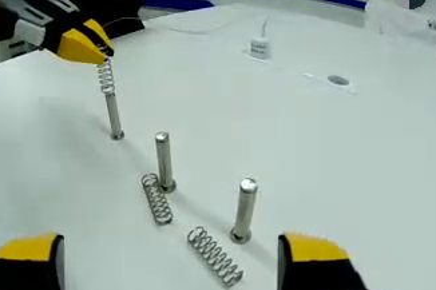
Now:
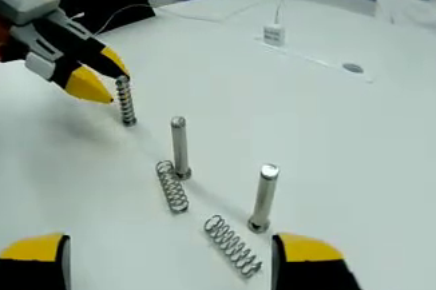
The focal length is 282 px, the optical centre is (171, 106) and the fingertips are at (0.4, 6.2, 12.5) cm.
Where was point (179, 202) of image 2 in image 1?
[164, 214]
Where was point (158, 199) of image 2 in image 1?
[144, 211]
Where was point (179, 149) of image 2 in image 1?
[164, 162]
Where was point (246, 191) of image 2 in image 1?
[228, 204]
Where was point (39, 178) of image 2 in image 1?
[29, 188]
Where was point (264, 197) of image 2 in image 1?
[244, 209]
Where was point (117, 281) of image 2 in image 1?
[106, 286]
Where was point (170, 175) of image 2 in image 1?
[155, 188]
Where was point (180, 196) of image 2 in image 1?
[164, 208]
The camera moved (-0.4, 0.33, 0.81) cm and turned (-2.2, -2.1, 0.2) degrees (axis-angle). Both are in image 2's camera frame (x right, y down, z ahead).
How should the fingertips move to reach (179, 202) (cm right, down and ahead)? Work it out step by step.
In image 1: (164, 214)
Lens distortion: small
Without the rotation = (164, 214) rotated by (2.2, 2.1, -0.2) degrees = (175, 202)
Shift in x = 175 − 179 = -4 px, too small to triangulate
Depth ≈ 21.0 cm
Right of the camera ≈ 0.6 cm
Down from the camera ≈ 7.5 cm
Offset = (right, down, depth) − fingertips = (0.6, 7.5, 21.0) − (0.4, 6.2, 12.5) = (0.2, 1.3, 8.5) cm
If I closed now, would that point be between the fingertips? no
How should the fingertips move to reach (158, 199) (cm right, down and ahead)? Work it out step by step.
In image 1: (144, 211)
Lens distortion: small
Without the rotation = (144, 211) rotated by (2.2, 2.1, -0.2) degrees = (155, 199)
Shift in x = 155 − 158 = -3 px, too small to triangulate
Depth ≈ 22.2 cm
Right of the camera ≈ -1.1 cm
Down from the camera ≈ 7.7 cm
Offset = (right, down, depth) − fingertips = (-1.1, 7.7, 22.2) − (0.4, 6.2, 12.5) = (-1.5, 1.5, 9.7) cm
If I closed now, would that point be between the fingertips? no
